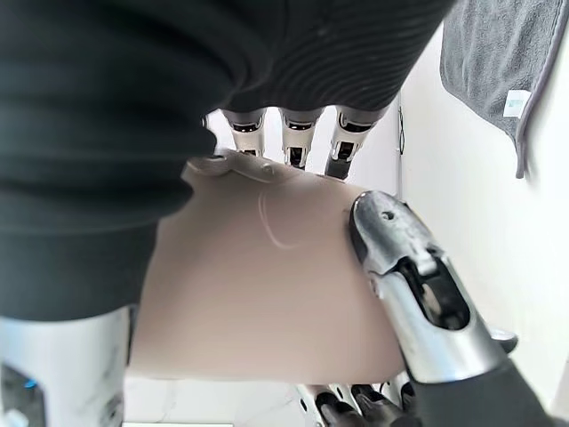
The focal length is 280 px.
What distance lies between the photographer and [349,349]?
93mm

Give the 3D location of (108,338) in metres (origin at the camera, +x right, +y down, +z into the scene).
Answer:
(-0.038, 0.026, 0.066)

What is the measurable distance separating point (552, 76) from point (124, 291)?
336 millimetres

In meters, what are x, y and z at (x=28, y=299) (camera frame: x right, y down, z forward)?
(-0.047, 0.014, 0.054)

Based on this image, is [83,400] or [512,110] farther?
[512,110]

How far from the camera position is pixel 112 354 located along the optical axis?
0.068 m

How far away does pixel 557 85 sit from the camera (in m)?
0.220

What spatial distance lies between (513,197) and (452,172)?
0.149 meters

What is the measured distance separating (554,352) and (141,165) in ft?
1.393

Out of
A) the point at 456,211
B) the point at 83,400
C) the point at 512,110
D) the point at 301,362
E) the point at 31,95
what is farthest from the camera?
the point at 456,211

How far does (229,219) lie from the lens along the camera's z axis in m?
0.095

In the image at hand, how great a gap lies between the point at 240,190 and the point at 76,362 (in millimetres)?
62

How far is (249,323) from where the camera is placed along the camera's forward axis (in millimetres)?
95

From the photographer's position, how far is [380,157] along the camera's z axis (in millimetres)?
756

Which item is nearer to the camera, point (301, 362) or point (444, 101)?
point (301, 362)

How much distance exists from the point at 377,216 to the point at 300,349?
4.9cm

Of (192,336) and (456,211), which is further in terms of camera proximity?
(456,211)

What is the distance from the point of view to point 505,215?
1.007 feet

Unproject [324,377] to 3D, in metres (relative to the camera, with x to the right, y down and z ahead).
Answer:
(0.018, 0.049, 0.094)

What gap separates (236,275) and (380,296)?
0.159 feet

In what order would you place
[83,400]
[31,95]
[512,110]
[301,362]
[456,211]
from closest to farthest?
[31,95]
[83,400]
[301,362]
[512,110]
[456,211]

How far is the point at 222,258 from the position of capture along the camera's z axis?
96 millimetres

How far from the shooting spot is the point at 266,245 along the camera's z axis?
0.316 feet
